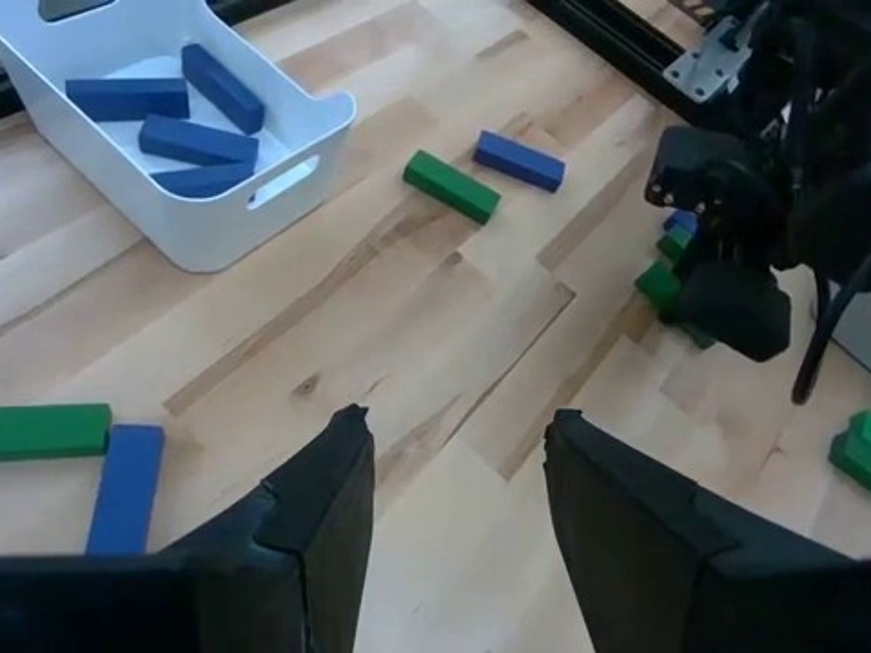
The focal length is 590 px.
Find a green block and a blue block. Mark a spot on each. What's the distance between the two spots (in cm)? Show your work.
Green block: at (13, 432), depth ~ 28.7 cm
Blue block: at (118, 534), depth ~ 27.7 cm
Difference in the image plane ~ 7.4 cm
Depth difference = 28.7 - 27.7 = 1.0 cm
Distance = sqrt(difference in the image plane**2 + depth difference**2) = sqrt(7.4**2 + 1.0**2) = 7.5 cm
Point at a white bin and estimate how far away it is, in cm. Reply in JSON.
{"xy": [118, 42], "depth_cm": 41.0}
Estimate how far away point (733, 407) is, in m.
0.427
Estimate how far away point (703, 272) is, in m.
0.343
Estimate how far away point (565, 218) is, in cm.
47.6
